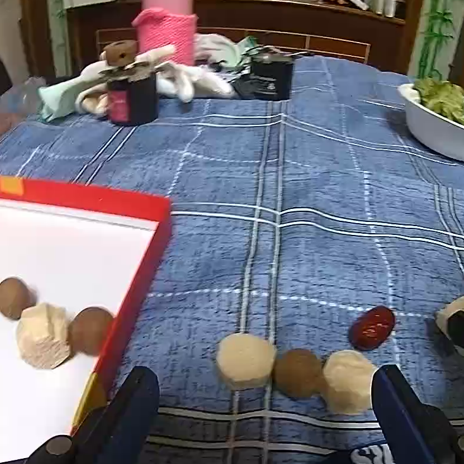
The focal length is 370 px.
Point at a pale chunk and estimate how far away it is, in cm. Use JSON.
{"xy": [243, 360], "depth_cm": 16.6}
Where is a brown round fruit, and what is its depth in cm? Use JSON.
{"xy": [297, 372], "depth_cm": 15.4}
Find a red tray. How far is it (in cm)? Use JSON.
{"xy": [140, 288], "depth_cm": 18.6}
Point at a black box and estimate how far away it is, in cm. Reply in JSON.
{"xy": [270, 79], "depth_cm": 40.5}
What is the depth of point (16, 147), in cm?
30.2
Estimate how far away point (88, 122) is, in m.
0.349
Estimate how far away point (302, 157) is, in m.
0.316
